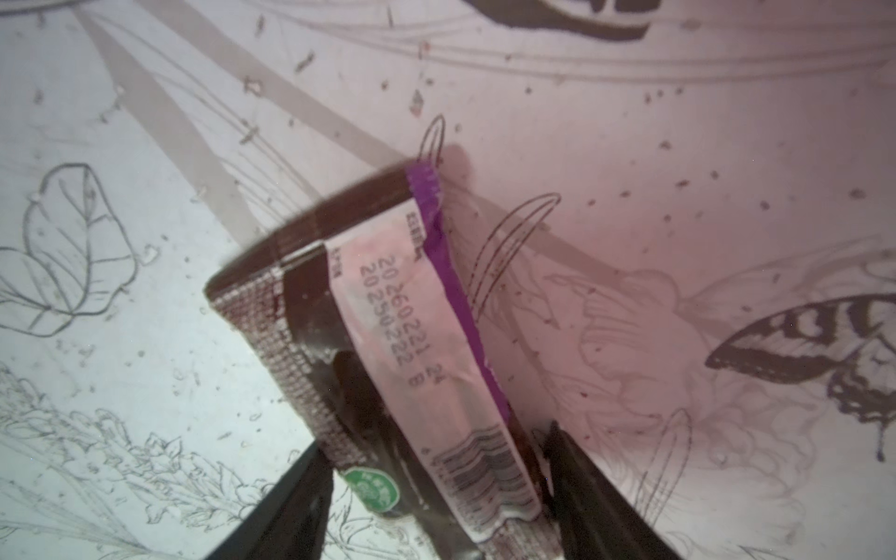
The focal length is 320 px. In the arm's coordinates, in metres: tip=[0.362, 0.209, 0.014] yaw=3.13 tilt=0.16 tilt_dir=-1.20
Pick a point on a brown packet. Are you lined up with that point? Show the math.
Brown packet: pixel (452, 510)
Where the gripper would land: (435, 453)
Offset right in the image ≈ 0.005 m
Offset up in the image ≈ -0.002 m
Image right, in the arm's axes = (cos(yaw), sin(yaw)) = (cos(3.13), sin(3.13)) = (-1.000, 0.012)
Image up, in the arm's axes = (-sin(yaw), cos(yaw)) = (-0.012, -1.000)
Move = offset right · image right + offset up · image up = 0.005 · (-1.000, 0.012) + (-0.002) · (-0.012, -1.000) = (-0.005, 0.002) m
Target = tip + move = (0.362, 0.209) + (-0.005, 0.002) = (0.357, 0.211) m
Length of the move = √((-0.005)² + 0.002²) = 0.005 m
Lined up (within 0.02 m)? 0.005 < 0.02, so yes
